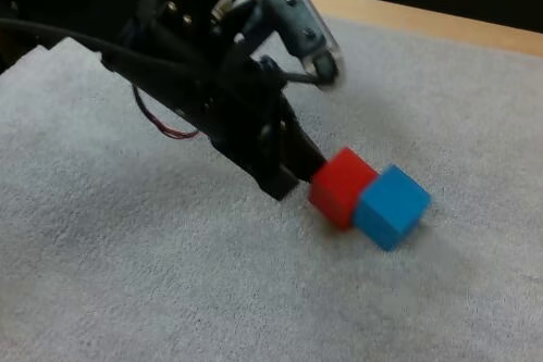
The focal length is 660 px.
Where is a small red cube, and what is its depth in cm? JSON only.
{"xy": [338, 184], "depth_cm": 48.4}
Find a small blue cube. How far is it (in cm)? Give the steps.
Location: (392, 204)
Edge pixels: (366, 187), (412, 227)
Span in pixels = sqrt((412 - 366)^2 + (227 - 187)^2) = 61 px
Actual span: about 4.3 cm
Depth = focal length * actual span / span in pixels = 660 * 4.3 / 61 = 46.5 cm
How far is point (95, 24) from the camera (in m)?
0.352
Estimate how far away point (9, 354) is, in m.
0.508
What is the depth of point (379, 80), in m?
0.629
